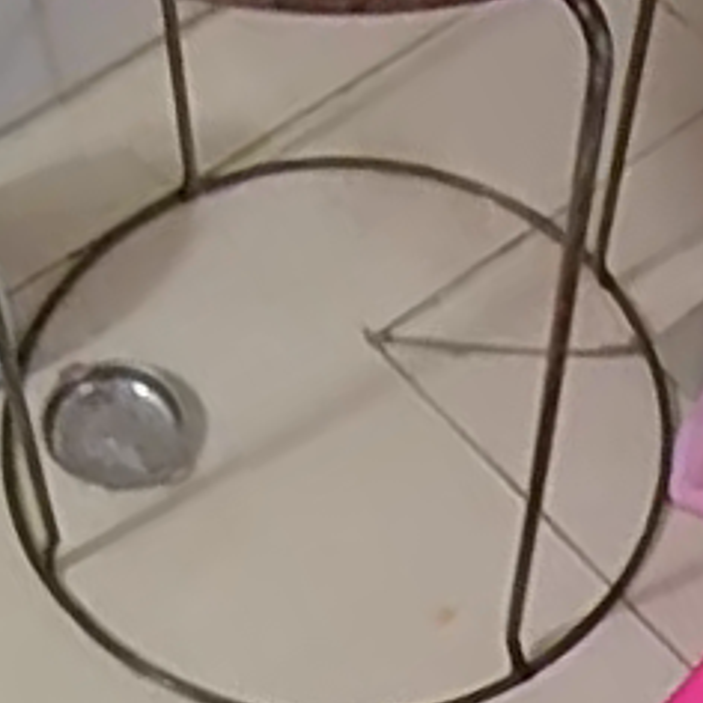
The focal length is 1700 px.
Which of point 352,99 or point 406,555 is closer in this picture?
point 406,555

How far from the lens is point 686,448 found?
0.875 m

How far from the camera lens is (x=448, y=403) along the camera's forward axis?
3.001 feet

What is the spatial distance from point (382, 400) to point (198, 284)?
0.127m

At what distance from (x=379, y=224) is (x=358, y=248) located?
0.067ft

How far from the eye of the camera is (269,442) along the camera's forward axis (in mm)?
907

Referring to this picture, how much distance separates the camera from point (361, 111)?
0.997 meters

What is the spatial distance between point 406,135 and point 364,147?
25mm

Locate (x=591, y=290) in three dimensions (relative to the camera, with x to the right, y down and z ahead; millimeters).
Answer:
(132, -33, 940)

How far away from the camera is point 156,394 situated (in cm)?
90.4

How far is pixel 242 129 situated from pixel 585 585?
33.9 cm

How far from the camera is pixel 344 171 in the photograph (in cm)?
99.9

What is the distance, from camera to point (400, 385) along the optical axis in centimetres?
92.3

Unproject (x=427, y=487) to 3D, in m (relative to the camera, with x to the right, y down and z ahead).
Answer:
(0.040, 0.071, 0.890)

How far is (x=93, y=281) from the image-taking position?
955mm

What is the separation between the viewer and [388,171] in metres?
0.997

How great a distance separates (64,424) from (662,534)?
31.6cm

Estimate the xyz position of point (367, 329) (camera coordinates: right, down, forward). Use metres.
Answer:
(0.009, -0.012, 0.941)

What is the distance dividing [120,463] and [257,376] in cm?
9.0
